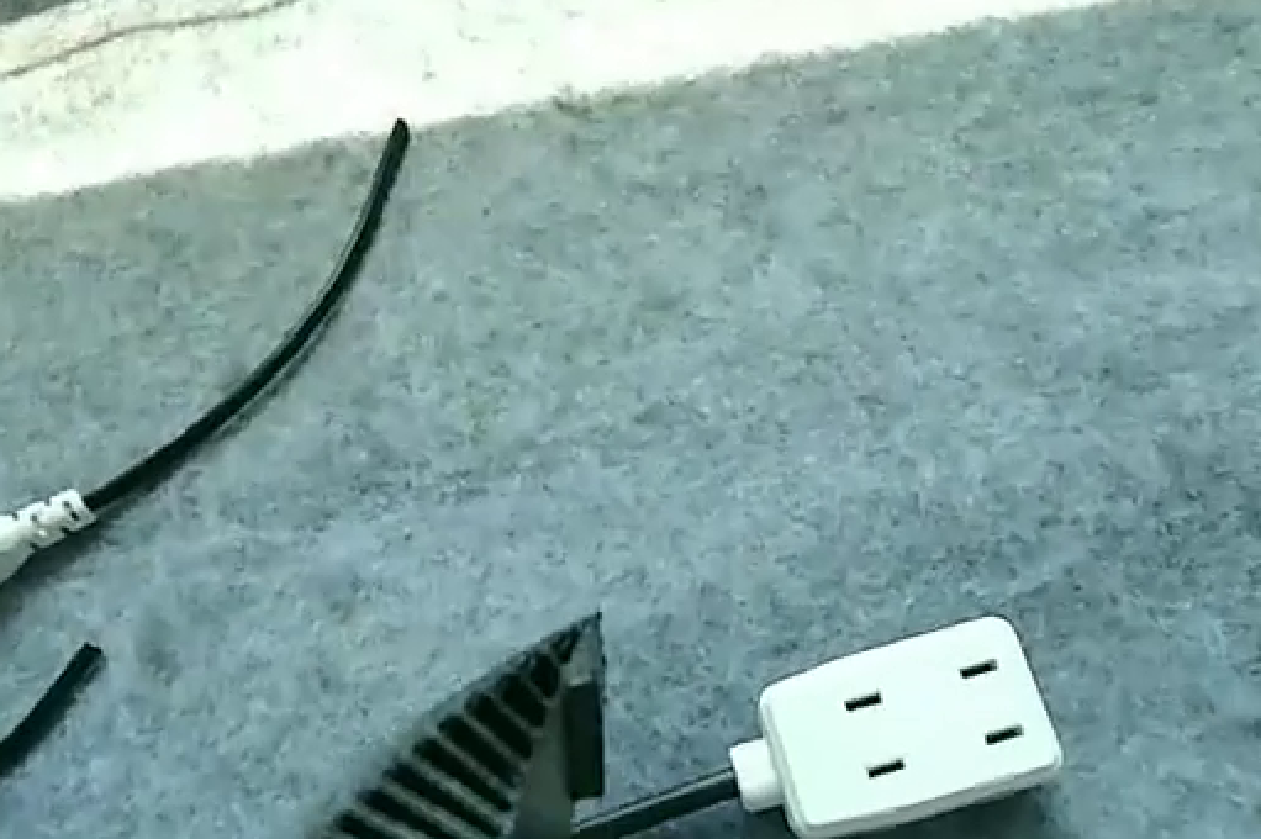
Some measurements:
Question: How long is the socket, as best you can tell? In cm, please. Just the number.
Answer: 5.8

Question: How wide does the hand have to open to take the socket? In cm, please. Just the number.
Answer: 3.1

Question: how far away is the socket from the camera in this shot
In cm, please. Just the number.
Answer: 20.1

